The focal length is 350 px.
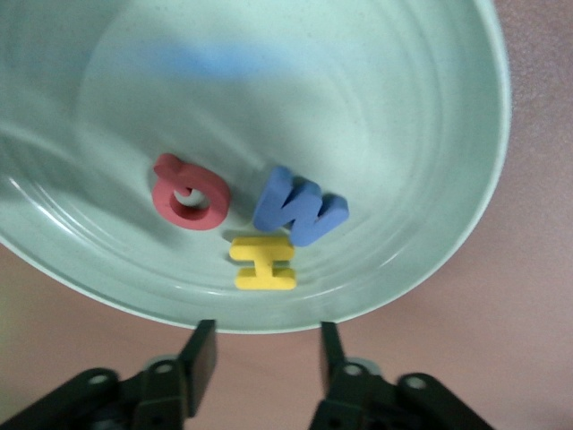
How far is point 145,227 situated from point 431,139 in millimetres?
136

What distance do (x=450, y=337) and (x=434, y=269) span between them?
0.412 feet

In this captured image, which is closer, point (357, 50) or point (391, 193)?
point (357, 50)

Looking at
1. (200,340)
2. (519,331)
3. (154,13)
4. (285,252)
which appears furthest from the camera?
(519,331)

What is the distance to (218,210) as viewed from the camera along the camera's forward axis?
0.502 feet

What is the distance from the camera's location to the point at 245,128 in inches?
5.28

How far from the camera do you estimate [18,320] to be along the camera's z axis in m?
0.25

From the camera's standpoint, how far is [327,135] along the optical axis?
13.5 cm

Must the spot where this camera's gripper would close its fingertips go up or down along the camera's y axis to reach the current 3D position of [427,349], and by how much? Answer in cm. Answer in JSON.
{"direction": "down", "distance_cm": 3.6}

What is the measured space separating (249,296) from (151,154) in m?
0.10

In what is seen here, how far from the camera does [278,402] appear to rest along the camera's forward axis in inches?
13.70

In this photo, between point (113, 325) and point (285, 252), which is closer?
point (285, 252)

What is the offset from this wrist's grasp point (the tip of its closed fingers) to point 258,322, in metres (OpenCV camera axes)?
(-0.007, -0.004, 0.032)

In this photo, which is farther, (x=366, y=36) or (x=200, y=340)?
(x=200, y=340)

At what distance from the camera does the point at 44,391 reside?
35.3 cm

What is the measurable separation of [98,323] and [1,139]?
0.16 m

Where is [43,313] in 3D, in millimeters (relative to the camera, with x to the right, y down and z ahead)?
(-175, 67, 244)

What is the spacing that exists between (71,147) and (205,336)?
9.5 centimetres

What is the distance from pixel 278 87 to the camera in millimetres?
122

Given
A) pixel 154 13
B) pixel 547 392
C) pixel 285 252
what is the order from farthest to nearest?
1. pixel 547 392
2. pixel 285 252
3. pixel 154 13

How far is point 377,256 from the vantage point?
16.8cm

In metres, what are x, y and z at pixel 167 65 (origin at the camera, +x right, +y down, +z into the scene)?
(-0.042, -0.053, 0.119)

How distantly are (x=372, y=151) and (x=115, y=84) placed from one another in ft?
0.32

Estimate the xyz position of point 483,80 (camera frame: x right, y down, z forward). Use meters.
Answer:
(0.056, -0.040, 0.098)

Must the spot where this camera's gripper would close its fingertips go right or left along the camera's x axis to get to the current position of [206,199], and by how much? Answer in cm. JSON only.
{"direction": "left", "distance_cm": 2.7}

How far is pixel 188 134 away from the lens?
0.14 m

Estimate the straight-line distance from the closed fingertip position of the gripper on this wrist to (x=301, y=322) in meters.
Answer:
0.03
